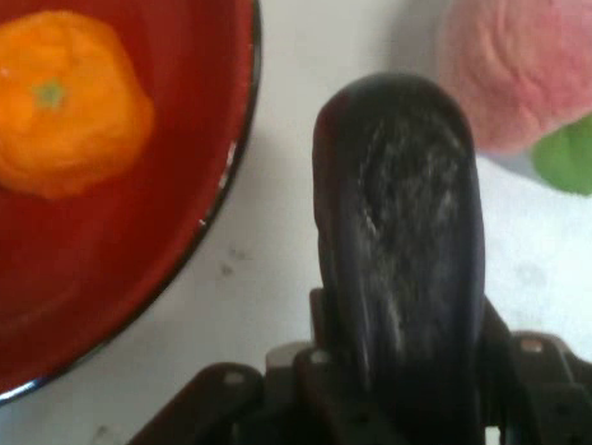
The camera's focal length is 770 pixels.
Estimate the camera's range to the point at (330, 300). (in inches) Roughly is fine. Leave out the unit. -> 6
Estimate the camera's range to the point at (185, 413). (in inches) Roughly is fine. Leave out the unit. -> 5
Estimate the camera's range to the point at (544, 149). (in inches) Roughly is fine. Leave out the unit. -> 11
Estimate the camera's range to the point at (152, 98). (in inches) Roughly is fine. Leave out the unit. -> 11
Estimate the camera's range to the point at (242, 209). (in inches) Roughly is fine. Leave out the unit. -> 11
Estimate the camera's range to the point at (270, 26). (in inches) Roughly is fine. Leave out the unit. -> 12
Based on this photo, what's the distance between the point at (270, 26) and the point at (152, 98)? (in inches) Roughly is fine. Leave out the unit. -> 2
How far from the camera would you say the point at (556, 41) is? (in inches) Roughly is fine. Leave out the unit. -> 10
